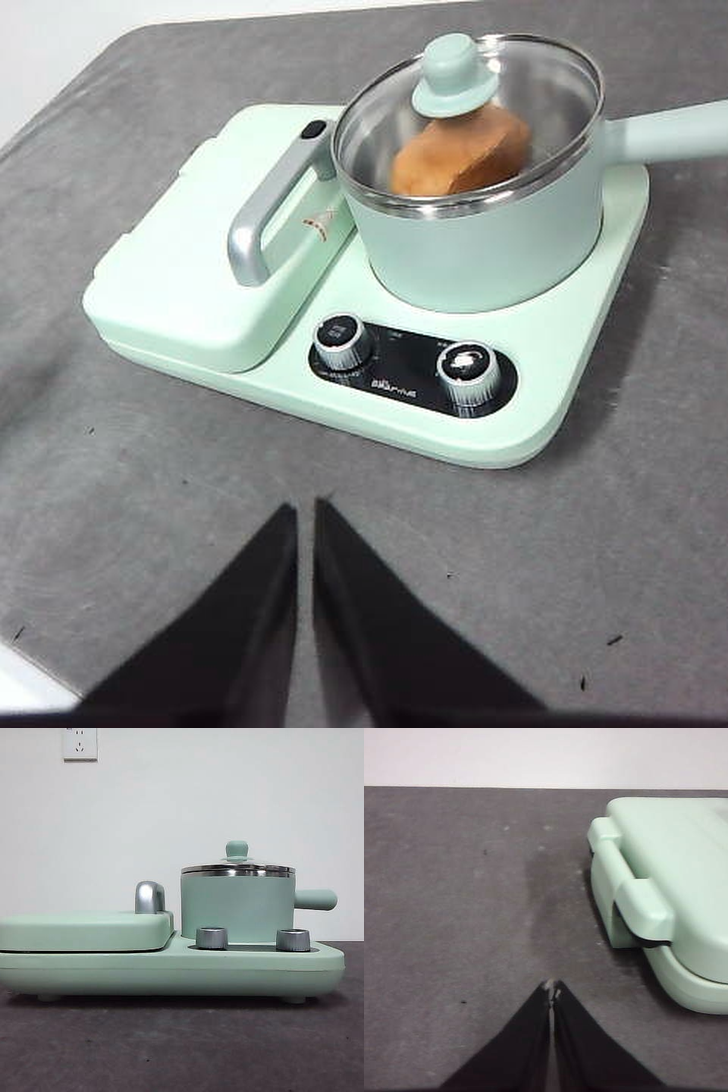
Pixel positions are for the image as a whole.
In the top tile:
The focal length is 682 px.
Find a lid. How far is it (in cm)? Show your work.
Pixel: (457, 91)
Endpoints: (467, 41), (467, 214)
Size in the image = 214 - 41 = 173 px
Physical size ~ 9.5 cm
Distance from the camera = focal length * physical size / size in the image = 682 * 9.5 / 173 = 37.5 cm
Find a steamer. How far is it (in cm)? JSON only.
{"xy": [480, 227], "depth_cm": 37.1}
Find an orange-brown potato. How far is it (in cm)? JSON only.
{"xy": [460, 152], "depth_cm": 40.0}
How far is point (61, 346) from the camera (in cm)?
63.0
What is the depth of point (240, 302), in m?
0.450
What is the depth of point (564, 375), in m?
0.377
